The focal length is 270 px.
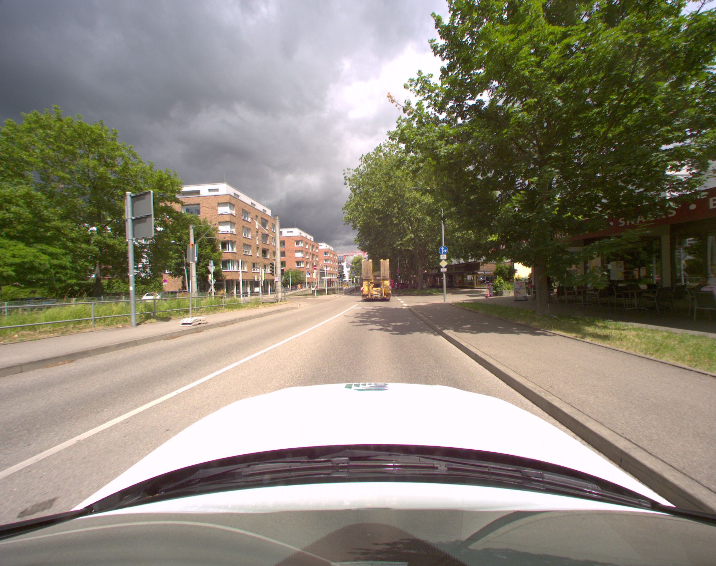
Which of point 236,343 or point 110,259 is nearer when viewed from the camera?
point 236,343

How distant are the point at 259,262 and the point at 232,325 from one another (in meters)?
40.1

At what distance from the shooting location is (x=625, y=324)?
292 inches

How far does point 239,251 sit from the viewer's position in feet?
136

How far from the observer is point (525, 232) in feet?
26.7

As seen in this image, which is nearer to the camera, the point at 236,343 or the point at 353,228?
the point at 236,343

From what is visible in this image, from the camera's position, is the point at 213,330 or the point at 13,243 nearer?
the point at 213,330

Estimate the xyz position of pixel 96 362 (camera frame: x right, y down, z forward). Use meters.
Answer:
(-5.39, 1.62, 5.42)

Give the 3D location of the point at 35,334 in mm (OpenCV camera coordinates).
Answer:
(-9300, 1479, 7616)

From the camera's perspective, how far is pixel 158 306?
39.6 ft

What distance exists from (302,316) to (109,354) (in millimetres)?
7448

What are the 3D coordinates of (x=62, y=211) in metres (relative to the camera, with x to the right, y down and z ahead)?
(-19.33, -4.42, 17.20)

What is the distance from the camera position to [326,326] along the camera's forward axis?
9.78 metres

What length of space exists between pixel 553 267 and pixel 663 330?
2.70 metres

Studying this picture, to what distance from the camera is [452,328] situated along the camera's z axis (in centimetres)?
803

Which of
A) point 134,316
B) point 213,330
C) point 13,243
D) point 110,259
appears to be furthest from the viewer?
point 110,259

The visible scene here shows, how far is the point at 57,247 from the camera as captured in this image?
16670 millimetres

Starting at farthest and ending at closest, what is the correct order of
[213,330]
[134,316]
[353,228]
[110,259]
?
1. [353,228]
2. [110,259]
3. [134,316]
4. [213,330]

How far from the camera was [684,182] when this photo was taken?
22.4ft

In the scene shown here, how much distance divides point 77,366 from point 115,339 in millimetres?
1941

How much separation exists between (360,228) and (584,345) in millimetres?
28831

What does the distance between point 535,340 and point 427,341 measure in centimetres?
240

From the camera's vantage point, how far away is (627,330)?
676 centimetres
